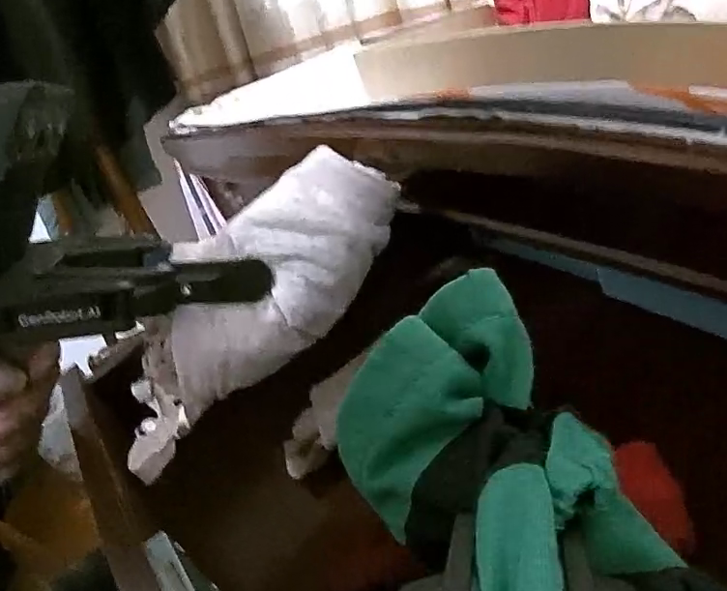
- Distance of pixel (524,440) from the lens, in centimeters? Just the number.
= 11.8
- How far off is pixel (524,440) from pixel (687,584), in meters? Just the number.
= 0.045
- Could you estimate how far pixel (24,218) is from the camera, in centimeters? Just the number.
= 25.6
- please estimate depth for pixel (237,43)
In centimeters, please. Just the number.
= 155.3
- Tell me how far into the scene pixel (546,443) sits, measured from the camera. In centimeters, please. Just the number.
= 11.7
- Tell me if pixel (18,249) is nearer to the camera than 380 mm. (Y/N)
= Y
